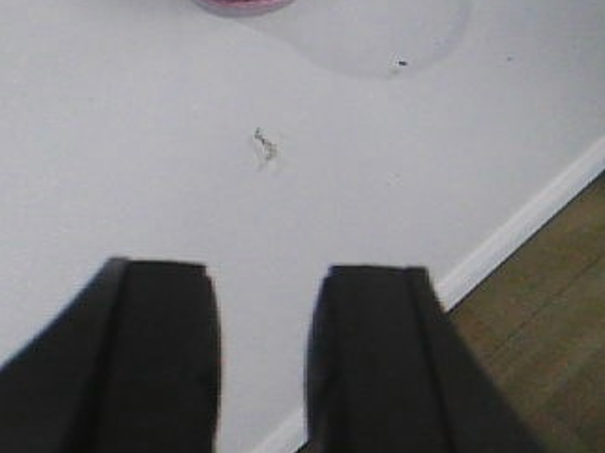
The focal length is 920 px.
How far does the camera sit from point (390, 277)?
0.112m

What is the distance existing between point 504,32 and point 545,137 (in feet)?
0.194

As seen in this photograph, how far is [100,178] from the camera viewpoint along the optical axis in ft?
1.259

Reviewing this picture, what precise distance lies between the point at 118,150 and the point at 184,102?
0.121 feet

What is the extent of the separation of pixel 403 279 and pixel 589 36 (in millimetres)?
342

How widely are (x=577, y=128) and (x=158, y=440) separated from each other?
0.342 m

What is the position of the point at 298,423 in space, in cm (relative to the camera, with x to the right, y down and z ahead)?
(-0.2, 6.9, 33.7)

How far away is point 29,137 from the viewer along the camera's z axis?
39.4 centimetres

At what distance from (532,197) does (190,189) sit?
0.460ft

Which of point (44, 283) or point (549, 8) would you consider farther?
point (549, 8)

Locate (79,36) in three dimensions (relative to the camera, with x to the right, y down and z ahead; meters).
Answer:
(-0.105, -0.089, 0.421)

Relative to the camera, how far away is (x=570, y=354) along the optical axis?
3.892ft

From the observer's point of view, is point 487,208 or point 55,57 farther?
point 55,57

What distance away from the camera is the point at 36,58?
41.4 cm

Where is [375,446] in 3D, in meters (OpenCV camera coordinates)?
(0.006, 0.019, 0.084)

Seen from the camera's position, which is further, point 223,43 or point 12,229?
point 223,43

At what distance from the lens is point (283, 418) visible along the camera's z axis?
13.26 inches

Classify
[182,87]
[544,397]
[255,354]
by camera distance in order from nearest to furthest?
[255,354]
[182,87]
[544,397]

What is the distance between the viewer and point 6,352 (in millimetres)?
348

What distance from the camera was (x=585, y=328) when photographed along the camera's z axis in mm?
1201

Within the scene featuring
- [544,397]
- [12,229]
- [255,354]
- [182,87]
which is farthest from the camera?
[544,397]

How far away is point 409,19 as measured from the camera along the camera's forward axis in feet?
1.392

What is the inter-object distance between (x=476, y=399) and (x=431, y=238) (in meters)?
0.281
